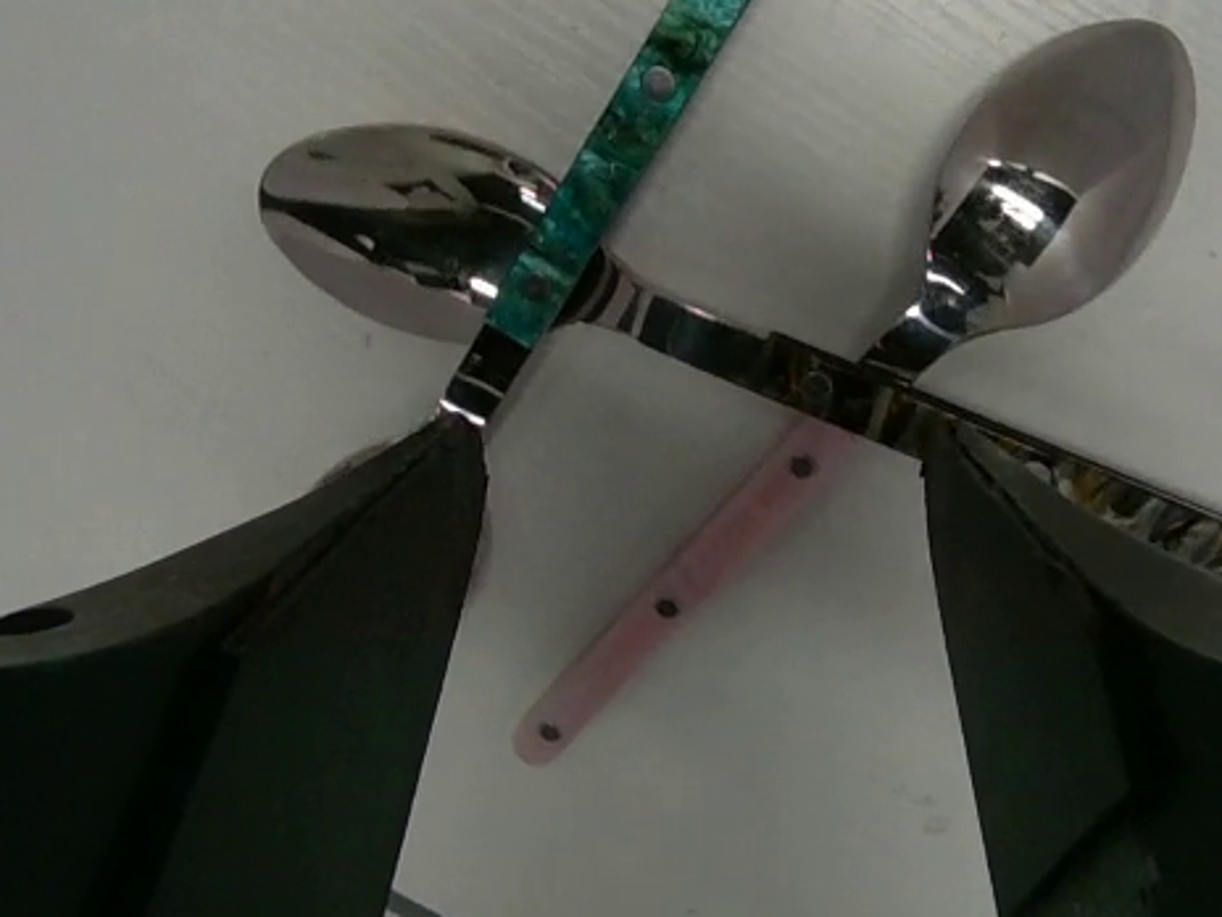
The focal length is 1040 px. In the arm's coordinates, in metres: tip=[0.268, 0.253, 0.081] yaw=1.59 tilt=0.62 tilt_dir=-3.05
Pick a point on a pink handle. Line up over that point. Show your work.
Pink handle: pixel (741, 525)
Going straight down, the gripper lands at: (730, 335)
Error right in the picture ≈ 0.002 m
Error up in the picture ≈ -0.044 m
Picture right, in the arm's axes = (cos(yaw), sin(yaw)) = (cos(1.59), sin(1.59)) = (-0.019, 1.000)
Picture up, in the arm's axes = (-sin(yaw), cos(yaw)) = (-1.000, -0.019)
Move = error right · picture right + error up · picture up = 0.002 · (-0.019, 1.000) + (-0.044) · (-1.000, -0.019) = (0.044, 0.003) m
Goal = tip + move = (0.268, 0.253) + (0.044, 0.003) = (0.312, 0.256) m
Distance to move = √(0.044² + 0.003²) = 0.044 m
Lined up to begin with (within 0.02 m)? 0.044 ≥ 0.02, so no
